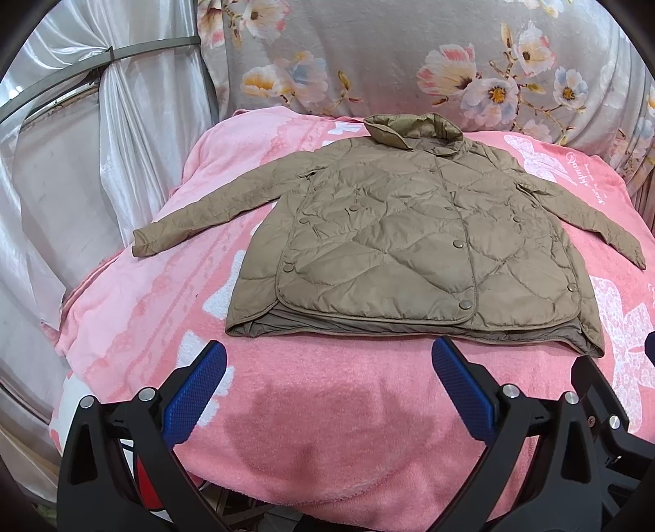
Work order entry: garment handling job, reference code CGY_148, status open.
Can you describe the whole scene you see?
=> An olive-tan quilted jacket lies spread out with its sleeves extended on a pink blanket with white patterns. A grey floral cloth hangs behind it and shiny whitish fabric hangs on the left. Black gripper parts with blue textured pads reach in from the bottom.
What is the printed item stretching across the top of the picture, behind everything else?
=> It is a grey cloth with a pattern of large pale flowers.
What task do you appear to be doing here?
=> Probably folding a jacket
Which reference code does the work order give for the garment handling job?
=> The reference code for the job is CGY_148.
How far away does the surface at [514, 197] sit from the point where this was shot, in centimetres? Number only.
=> 36.0
